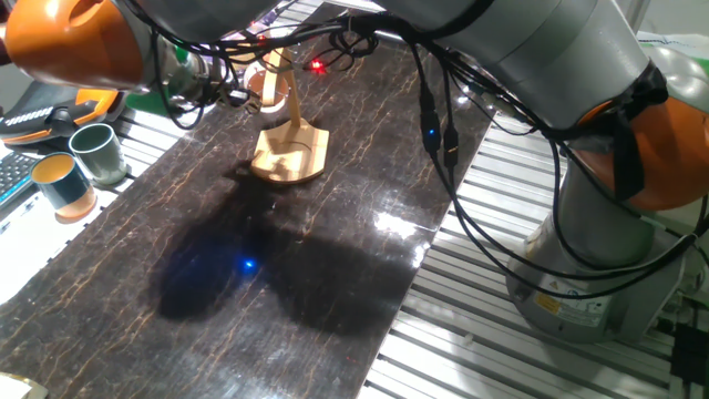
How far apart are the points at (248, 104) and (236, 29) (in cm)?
31.9
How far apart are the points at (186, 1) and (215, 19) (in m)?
0.031
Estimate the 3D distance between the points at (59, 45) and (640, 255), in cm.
71.9
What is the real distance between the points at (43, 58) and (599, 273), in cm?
70.4
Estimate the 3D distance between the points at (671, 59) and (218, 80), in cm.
61.9
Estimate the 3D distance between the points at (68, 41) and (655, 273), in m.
0.750
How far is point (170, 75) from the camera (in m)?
0.708
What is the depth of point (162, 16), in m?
0.509
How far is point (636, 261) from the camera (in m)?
0.636
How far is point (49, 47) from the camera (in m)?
0.547
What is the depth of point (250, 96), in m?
0.853
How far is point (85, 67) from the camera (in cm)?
58.0
